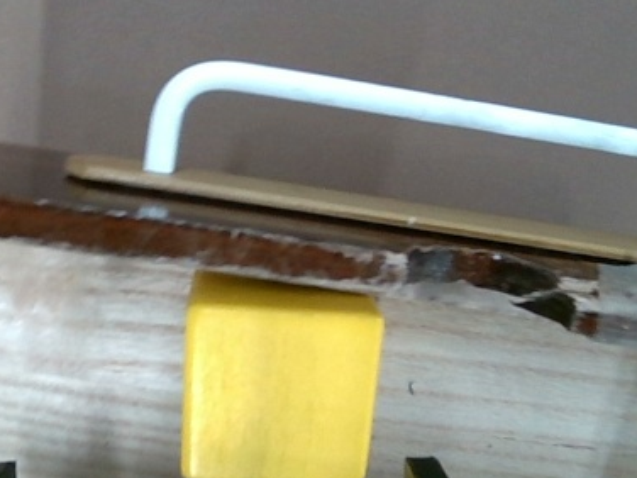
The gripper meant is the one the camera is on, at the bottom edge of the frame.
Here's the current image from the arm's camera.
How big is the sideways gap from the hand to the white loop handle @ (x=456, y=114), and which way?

0.06 m right

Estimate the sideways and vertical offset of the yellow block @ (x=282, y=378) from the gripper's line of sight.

0.02 m right; 0.03 m up

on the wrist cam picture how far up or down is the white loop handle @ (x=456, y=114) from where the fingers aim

0.09 m up

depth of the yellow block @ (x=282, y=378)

0.15 m

